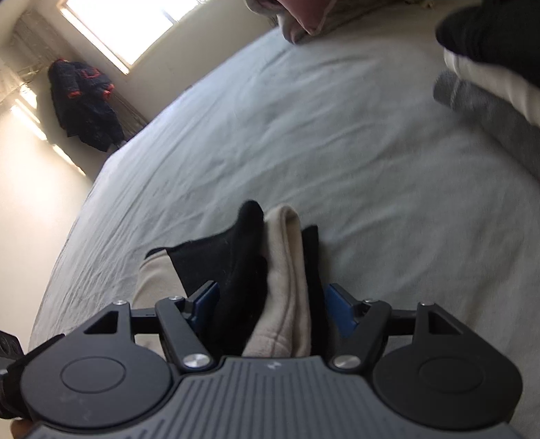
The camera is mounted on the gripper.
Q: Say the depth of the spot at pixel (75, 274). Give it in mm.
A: 628
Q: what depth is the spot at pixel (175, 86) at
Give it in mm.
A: 2146
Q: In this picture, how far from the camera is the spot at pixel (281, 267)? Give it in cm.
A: 14.4
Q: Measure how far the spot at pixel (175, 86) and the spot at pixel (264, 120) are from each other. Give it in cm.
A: 229.1
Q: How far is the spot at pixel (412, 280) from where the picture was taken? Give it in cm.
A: 13.9
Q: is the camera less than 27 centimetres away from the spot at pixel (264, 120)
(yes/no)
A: no
